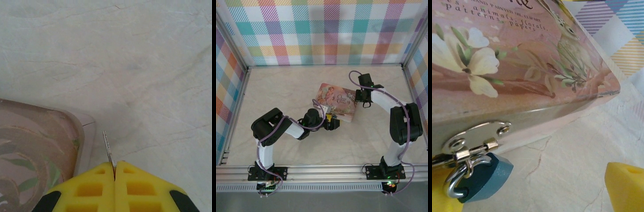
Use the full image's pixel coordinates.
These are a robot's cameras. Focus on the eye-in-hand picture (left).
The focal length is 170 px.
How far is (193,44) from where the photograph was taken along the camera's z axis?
0.16 m

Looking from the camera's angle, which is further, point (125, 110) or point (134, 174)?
point (125, 110)

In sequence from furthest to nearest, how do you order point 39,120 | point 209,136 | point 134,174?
point 209,136 > point 39,120 > point 134,174

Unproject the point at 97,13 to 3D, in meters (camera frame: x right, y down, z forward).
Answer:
(-0.009, -0.089, 0.167)

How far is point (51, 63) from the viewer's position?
168 mm

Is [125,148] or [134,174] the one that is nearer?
[134,174]

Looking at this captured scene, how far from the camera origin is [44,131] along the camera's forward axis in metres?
0.12

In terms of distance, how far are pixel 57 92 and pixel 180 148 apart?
0.413ft

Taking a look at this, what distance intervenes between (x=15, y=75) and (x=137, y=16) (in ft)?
0.43

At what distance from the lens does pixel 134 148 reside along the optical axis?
0.16 metres

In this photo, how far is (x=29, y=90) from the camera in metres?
0.17

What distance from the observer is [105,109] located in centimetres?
16.2

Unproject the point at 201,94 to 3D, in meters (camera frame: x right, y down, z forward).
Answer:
(0.088, -0.010, 0.157)

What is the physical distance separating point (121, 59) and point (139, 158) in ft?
0.31

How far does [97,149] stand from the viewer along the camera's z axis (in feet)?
0.53

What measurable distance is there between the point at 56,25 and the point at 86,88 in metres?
0.07

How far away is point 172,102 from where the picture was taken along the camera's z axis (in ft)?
0.52
